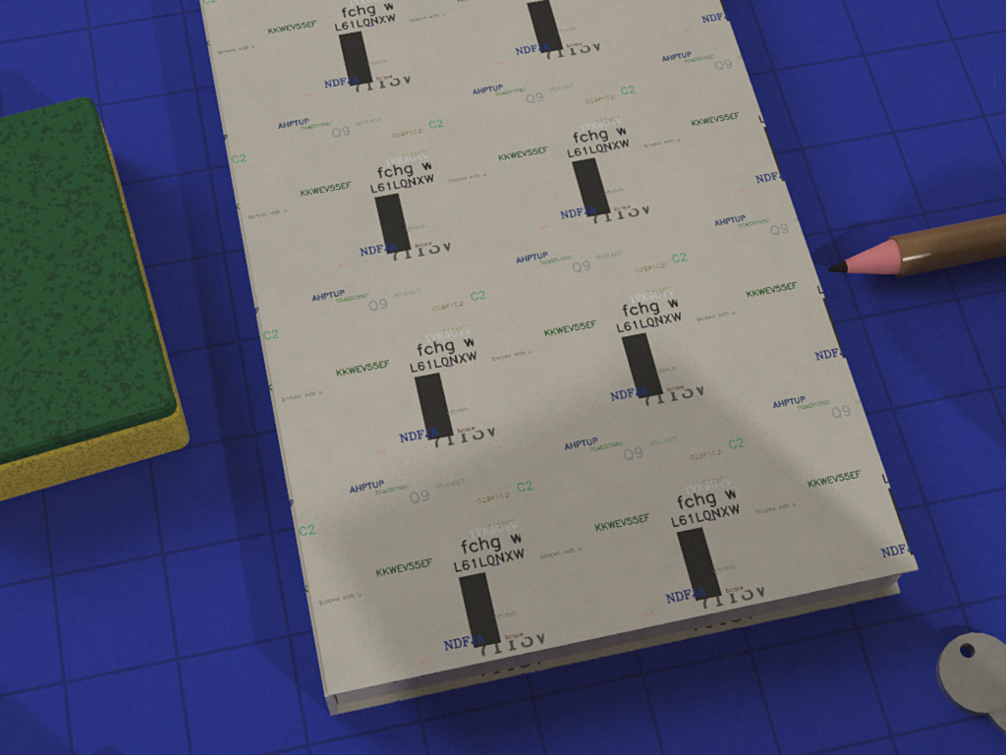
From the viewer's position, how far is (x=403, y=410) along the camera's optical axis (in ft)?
1.423

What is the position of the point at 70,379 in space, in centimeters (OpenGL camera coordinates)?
(-11.3, -0.1, -42.7)

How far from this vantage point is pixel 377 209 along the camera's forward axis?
1.508 feet

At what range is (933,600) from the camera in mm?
436

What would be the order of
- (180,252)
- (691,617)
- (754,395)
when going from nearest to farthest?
(691,617) → (754,395) → (180,252)

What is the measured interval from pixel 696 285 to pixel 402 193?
0.087m

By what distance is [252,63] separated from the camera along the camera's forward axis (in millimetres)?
480

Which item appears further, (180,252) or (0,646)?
(180,252)

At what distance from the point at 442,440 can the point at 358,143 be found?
0.096 m

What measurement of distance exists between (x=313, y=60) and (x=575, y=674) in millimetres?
194

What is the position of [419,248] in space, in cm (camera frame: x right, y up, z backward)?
(-2.3, 3.6, -45.5)

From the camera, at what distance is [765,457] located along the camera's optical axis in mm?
430

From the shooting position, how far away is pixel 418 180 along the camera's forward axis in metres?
0.464

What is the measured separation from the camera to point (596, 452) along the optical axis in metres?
0.430

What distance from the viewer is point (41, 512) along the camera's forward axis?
1.447 ft

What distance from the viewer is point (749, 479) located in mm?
427

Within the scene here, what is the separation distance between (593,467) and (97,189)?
6.17 inches

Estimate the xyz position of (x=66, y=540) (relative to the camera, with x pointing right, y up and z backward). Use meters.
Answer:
(-0.117, -0.043, -0.438)

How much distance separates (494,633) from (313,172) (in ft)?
0.472

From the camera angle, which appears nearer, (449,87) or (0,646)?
(0,646)

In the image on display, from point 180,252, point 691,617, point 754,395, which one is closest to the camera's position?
point 691,617

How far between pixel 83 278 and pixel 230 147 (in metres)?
0.059

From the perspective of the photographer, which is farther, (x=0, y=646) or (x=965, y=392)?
(x=965, y=392)
